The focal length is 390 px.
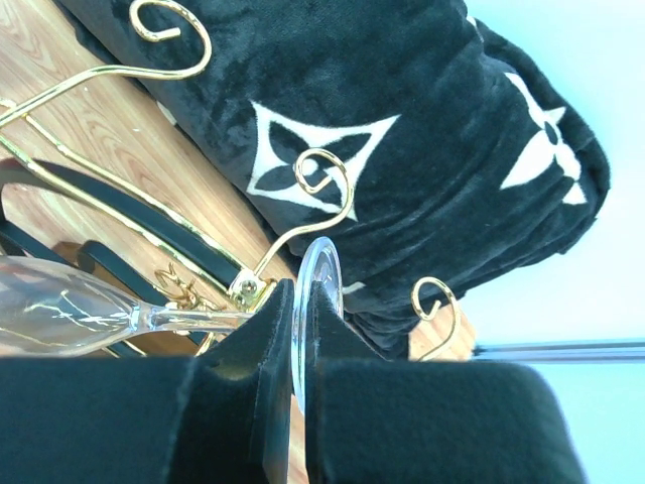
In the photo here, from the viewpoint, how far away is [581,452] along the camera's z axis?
23.07 inches

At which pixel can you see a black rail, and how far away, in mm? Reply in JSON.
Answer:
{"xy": [121, 208], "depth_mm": 164}

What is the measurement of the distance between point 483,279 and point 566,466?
1.543ft

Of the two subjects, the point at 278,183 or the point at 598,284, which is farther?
the point at 598,284

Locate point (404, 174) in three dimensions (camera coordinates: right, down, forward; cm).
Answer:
(7.9, -6.0, 36.5)

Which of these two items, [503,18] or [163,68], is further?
[503,18]

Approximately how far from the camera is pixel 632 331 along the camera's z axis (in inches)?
25.34

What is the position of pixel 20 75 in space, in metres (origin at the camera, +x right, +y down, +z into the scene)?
(-0.303, -0.166, 0.393)

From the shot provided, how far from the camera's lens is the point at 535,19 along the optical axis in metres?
0.453

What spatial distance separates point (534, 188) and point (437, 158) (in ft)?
0.382

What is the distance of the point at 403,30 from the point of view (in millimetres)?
335

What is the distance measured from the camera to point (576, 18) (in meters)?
0.435

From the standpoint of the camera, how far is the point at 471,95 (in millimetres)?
360

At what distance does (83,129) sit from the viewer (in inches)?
16.50

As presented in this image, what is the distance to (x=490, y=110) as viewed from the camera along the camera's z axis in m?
0.369

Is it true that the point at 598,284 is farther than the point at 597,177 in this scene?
Yes

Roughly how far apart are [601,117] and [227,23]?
0.454m

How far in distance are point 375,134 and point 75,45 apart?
35.6 cm
